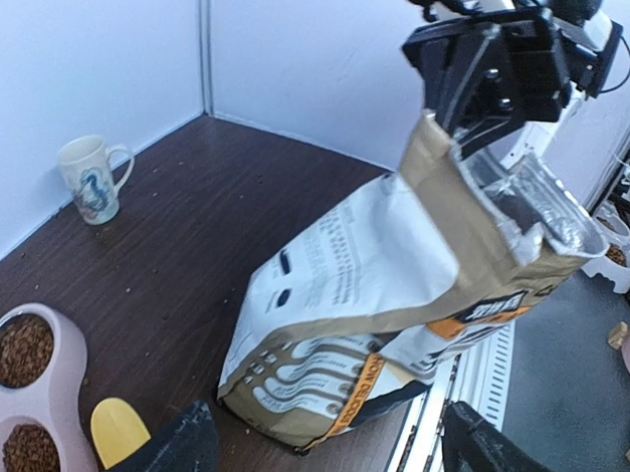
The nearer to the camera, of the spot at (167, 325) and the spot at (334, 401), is the spot at (334, 401).
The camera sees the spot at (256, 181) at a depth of 652 mm.
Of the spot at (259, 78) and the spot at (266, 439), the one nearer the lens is the spot at (266, 439).
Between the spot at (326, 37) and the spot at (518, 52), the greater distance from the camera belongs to the spot at (326, 37).
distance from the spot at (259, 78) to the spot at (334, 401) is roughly 778 mm
